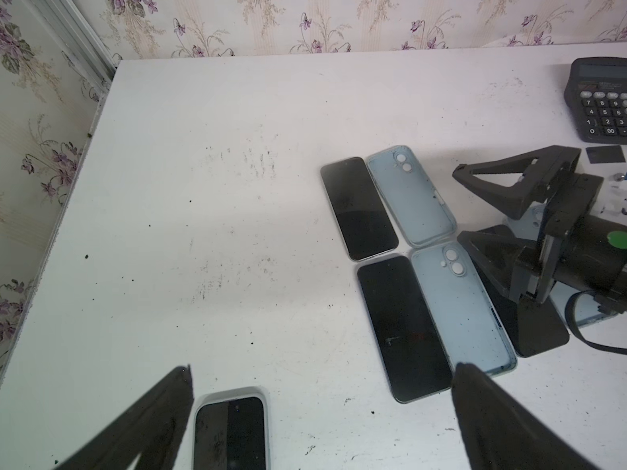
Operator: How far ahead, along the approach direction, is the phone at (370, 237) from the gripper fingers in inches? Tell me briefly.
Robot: Around 10.1 inches to go.
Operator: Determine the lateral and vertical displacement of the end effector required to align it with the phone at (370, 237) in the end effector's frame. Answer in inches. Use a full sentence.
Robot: It's 2.6 inches right and 3.3 inches down in the gripper's frame.
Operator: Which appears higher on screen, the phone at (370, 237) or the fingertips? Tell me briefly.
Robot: In the photo, the phone at (370, 237) appears higher than the fingertips.
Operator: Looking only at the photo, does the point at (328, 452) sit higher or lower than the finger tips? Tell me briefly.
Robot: In the photo, the point at (328, 452) appears lower than the finger tips.
